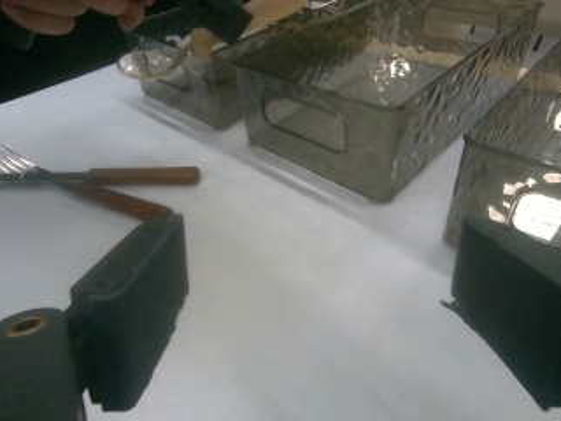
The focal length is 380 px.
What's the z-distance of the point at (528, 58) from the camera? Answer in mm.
426 mm
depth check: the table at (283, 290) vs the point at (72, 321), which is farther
the table at (283, 290)
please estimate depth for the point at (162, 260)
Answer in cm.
8.3 cm
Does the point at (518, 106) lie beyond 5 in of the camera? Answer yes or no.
yes
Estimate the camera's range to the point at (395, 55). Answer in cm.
47.0 cm
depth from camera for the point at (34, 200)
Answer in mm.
320 mm
